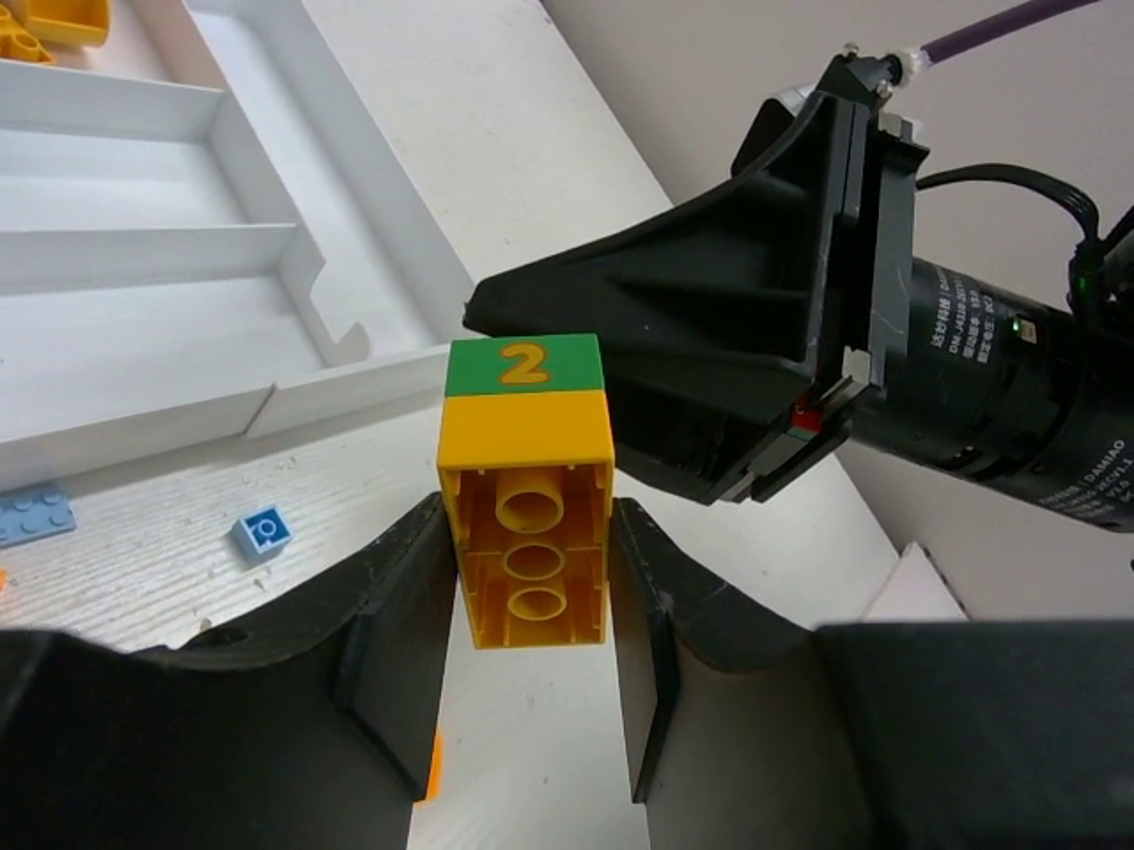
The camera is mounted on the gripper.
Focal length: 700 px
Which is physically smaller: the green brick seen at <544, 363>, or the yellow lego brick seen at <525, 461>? The green brick
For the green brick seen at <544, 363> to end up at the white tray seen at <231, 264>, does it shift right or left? Left
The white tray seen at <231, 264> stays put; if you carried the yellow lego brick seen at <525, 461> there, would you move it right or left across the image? Left
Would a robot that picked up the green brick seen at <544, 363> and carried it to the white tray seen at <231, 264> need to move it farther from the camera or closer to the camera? Farther
